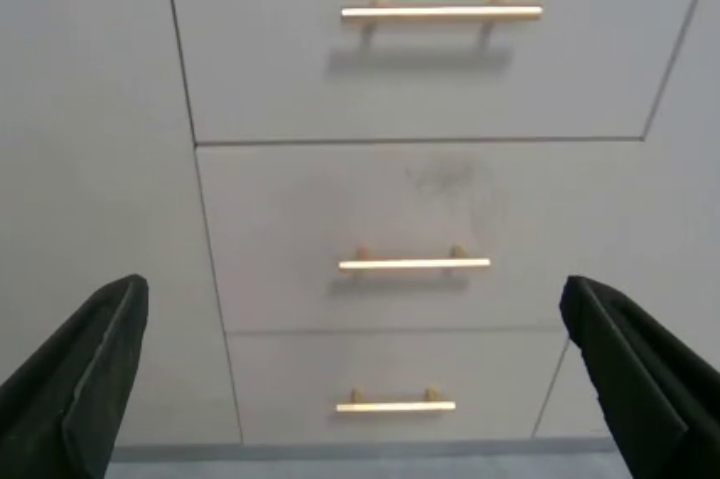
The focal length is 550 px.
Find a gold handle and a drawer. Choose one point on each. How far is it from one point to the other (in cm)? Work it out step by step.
Gold handle: at (427, 405), depth ~ 75.8 cm
Drawer: at (299, 78), depth ~ 47.7 cm
Offset across the image ~ 37.4 cm
Depth offset = 75.8 - 47.7 = 28.1 cm
Total distance = sqrt(offset across the image**2 + depth offset**2) = sqrt(37.4**2 + 28.1**2) = 46.8 cm
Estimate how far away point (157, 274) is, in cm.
61.2
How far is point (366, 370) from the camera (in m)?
0.723
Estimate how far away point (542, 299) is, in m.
0.657
